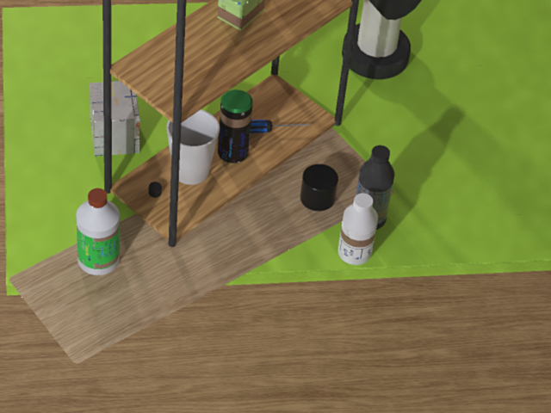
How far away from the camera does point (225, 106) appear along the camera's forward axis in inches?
111.50

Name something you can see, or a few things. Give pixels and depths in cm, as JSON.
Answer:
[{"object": "cylinder", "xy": [318, 187], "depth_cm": 284.8}, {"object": "can", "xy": [234, 126], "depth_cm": 285.3}]

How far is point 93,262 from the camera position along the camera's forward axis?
274.3cm

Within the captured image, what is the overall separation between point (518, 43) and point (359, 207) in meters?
0.63

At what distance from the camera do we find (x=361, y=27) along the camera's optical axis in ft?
10.05

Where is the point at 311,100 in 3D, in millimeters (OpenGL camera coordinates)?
(63, 188, -3038)

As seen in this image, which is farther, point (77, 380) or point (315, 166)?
point (77, 380)

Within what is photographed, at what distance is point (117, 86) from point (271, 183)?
1.014 ft

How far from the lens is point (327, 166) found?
9.445ft

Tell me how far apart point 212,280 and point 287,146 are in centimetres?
31.6

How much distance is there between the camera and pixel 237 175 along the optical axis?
9.555ft

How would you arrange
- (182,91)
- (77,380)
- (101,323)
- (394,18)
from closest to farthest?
(182,91)
(101,323)
(394,18)
(77,380)

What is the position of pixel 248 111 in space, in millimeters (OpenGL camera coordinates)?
(-45, 157, -2838)

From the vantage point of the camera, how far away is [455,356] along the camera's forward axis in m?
3.87

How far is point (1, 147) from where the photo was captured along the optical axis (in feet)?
13.71

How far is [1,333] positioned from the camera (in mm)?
3826

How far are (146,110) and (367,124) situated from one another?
0.39m

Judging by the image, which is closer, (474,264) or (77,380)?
(474,264)
